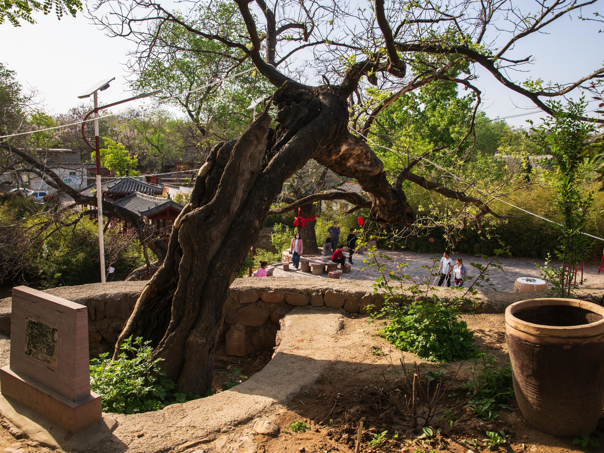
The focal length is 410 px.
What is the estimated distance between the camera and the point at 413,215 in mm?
6379

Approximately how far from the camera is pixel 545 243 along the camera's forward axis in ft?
54.3

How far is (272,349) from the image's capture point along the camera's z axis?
238 inches

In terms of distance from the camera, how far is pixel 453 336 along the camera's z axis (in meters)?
4.34

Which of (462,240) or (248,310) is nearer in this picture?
(248,310)

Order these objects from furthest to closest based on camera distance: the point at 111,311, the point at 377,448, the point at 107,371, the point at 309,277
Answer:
1. the point at 309,277
2. the point at 111,311
3. the point at 107,371
4. the point at 377,448

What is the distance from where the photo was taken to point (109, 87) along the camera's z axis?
288 inches

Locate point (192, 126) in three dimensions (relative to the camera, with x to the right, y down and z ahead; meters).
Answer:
(-5.62, -5.15, 20.80)

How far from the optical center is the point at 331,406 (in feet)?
11.0

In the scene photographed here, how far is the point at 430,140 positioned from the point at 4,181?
65.6ft

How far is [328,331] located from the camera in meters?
5.15

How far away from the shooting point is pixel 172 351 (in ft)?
12.8

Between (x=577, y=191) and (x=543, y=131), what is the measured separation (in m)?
0.80

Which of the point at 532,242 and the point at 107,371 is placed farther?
the point at 532,242

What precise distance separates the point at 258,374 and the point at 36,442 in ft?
5.94

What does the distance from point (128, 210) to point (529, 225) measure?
1513cm

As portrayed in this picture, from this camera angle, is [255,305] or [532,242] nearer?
[255,305]

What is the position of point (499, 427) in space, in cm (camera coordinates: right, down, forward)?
(137, 139, 281)

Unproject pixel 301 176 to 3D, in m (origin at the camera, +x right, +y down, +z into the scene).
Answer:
(0.00, -1.66, 13.45)

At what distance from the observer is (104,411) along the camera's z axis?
334 centimetres

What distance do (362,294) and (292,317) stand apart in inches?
42.1

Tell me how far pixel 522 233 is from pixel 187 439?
676 inches

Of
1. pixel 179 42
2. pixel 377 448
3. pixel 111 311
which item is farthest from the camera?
pixel 179 42
